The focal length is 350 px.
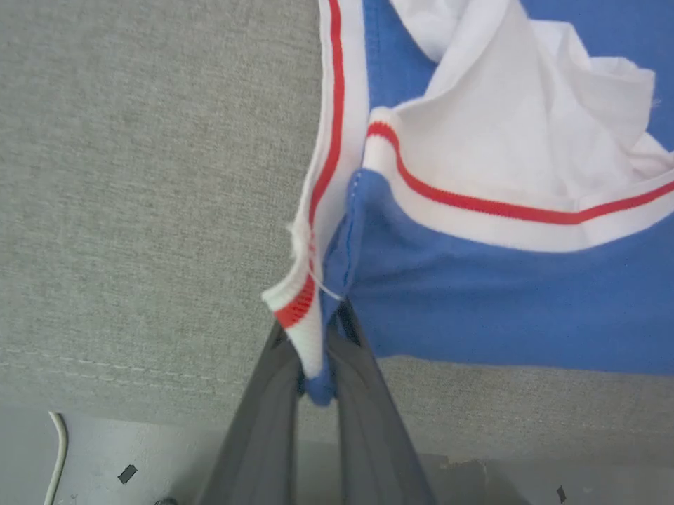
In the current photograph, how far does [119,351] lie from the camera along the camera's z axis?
118mm

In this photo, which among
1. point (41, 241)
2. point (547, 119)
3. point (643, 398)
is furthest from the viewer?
point (643, 398)

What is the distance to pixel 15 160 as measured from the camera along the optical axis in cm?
11.0

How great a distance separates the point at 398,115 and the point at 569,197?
0.248 ft

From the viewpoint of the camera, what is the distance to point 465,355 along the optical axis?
0.136 meters

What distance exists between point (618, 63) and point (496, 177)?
0.076 m

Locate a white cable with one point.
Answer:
[62, 447]

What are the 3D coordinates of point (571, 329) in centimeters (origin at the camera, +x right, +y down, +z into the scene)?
(9.4, 3.1, 14.0)

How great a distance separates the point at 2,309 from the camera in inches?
4.39

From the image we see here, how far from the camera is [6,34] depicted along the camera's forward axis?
4.38 inches

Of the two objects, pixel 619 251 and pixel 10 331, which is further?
pixel 619 251

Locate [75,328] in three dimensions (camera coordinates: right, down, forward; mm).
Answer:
(-89, 26, 115)

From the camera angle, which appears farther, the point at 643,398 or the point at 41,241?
the point at 643,398

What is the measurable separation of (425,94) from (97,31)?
121mm

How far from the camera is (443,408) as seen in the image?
0.143m

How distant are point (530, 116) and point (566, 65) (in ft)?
0.092

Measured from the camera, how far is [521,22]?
121mm

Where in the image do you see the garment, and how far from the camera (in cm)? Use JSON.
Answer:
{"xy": [548, 309], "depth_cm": 13.8}

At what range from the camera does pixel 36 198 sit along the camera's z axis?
0.112 meters
